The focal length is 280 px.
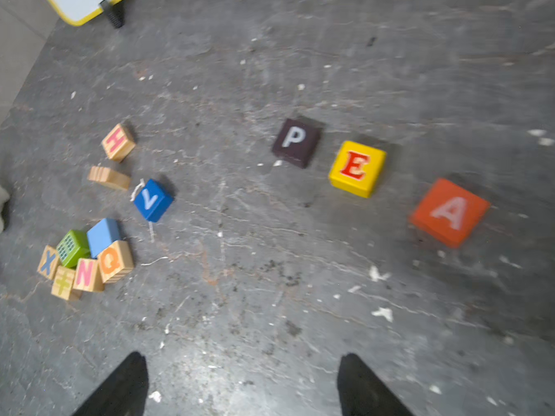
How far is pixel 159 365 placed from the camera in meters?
0.235

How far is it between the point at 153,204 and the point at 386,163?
20.7 centimetres

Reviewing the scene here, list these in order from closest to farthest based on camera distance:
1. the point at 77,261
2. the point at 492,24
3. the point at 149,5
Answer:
1. the point at 492,24
2. the point at 77,261
3. the point at 149,5

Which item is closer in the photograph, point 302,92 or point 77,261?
point 302,92

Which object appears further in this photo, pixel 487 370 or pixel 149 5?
pixel 149 5

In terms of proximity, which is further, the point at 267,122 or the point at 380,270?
the point at 267,122

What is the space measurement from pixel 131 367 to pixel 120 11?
45.3cm

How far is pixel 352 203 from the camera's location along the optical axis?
0.717ft

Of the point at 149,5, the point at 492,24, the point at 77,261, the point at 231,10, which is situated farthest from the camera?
the point at 149,5

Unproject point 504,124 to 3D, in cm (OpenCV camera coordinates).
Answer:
(14.8, -5.1, 20.1)

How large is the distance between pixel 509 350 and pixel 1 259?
0.531 metres

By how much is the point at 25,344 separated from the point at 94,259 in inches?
5.67

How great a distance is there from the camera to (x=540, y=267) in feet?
0.591

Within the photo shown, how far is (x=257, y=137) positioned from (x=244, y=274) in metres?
0.116

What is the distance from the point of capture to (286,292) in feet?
0.714

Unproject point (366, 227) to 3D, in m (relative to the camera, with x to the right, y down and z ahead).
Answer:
(0.064, 0.014, 0.212)

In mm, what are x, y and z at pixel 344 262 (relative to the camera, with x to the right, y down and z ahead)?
(47, 37, 211)

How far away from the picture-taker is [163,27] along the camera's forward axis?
1.080 feet

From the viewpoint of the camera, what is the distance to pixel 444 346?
0.603ft

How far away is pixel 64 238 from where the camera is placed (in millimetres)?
279

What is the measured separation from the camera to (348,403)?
90 mm

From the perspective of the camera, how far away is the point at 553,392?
167mm

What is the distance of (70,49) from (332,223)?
464mm
